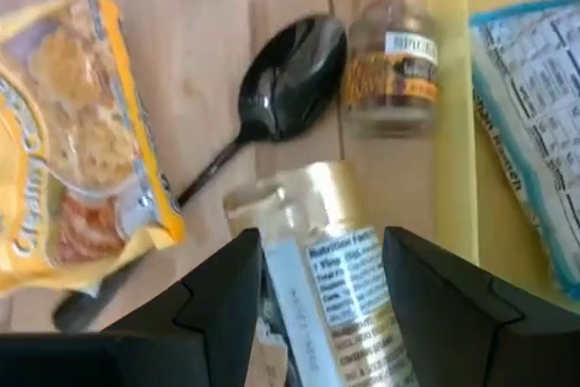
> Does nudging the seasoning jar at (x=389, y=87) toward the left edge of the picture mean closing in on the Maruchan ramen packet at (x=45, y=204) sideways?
yes
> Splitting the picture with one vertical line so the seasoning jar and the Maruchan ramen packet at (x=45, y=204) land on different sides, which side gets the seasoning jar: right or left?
right
